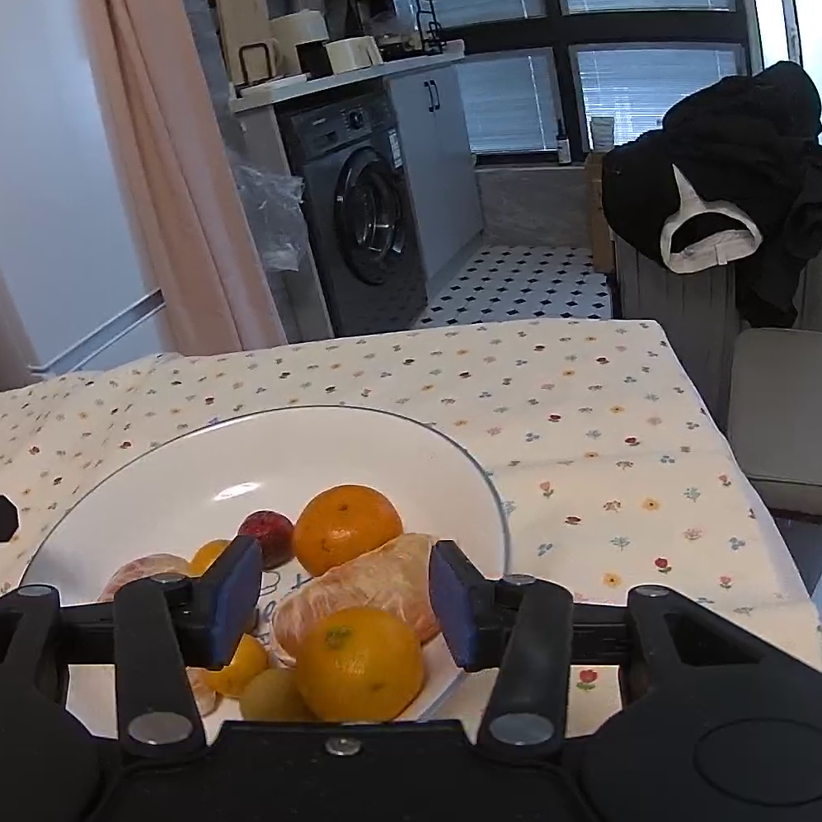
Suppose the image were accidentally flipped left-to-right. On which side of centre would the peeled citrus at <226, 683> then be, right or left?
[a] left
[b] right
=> [b] right
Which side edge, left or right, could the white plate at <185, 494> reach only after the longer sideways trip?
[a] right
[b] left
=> [a] right
